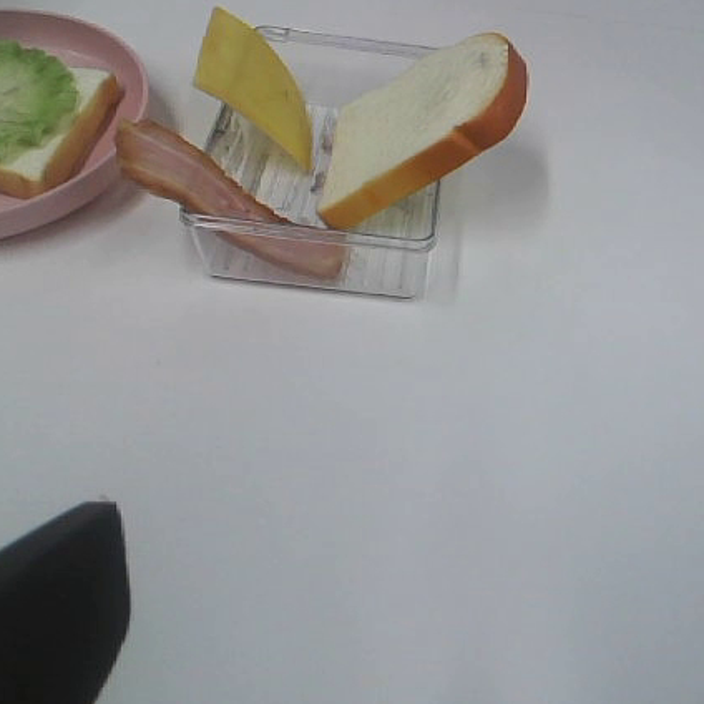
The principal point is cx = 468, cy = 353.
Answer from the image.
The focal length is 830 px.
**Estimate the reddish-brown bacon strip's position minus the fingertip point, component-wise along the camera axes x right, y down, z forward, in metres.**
[-0.146, -0.122, 0.296]

